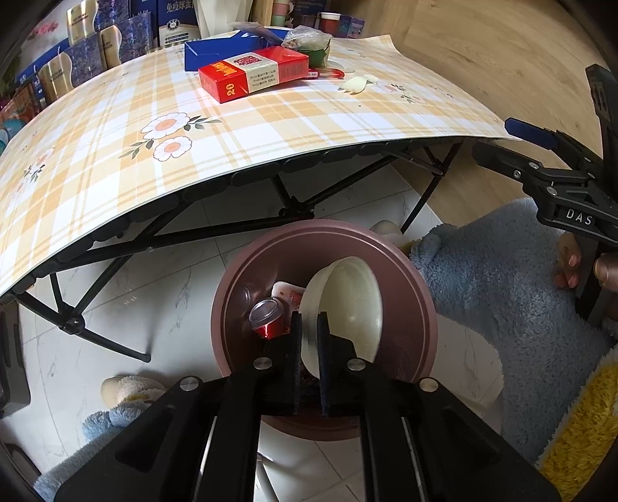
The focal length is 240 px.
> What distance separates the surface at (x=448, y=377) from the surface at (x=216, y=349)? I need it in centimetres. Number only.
68.8
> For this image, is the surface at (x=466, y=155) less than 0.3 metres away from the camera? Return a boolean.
false
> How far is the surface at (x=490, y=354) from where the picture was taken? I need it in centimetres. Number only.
61.8
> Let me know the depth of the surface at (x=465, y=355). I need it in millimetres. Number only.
606
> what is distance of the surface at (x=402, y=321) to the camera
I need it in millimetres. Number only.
311
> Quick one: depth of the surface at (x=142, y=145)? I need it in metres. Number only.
0.122
